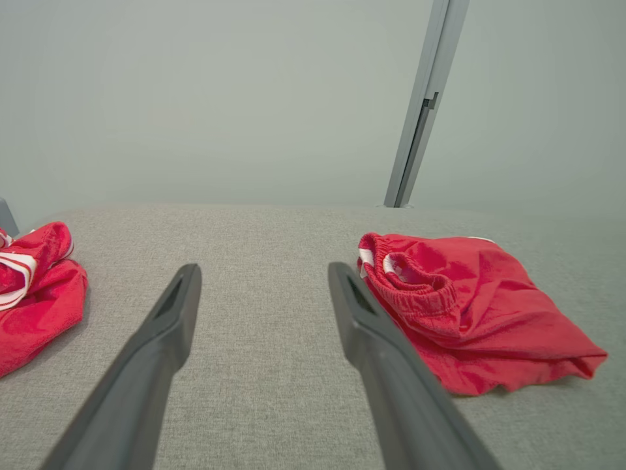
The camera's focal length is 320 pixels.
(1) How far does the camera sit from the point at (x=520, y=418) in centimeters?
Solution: About 22.7cm.
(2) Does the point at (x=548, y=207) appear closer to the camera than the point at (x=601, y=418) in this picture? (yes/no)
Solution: No.
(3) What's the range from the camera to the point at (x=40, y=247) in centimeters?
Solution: About 24.1cm.
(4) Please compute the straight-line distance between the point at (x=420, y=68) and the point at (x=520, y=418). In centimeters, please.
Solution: About 66.4cm.
